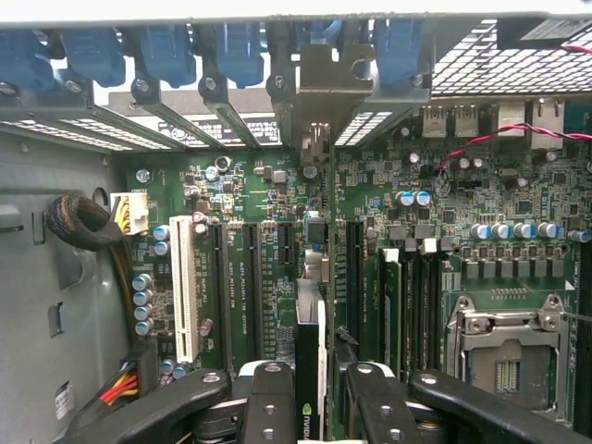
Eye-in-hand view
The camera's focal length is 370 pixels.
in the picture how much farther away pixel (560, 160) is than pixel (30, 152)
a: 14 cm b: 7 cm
b
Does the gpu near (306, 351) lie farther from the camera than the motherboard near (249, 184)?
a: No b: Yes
a
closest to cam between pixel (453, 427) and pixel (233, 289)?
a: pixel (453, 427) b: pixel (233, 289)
a
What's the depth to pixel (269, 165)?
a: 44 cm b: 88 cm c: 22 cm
c
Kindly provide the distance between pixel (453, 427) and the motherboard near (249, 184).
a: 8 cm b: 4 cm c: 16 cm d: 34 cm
c
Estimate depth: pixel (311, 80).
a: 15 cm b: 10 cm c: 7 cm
b
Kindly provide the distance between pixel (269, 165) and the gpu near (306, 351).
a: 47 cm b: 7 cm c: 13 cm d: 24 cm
c
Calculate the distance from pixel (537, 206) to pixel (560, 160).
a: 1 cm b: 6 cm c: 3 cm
c
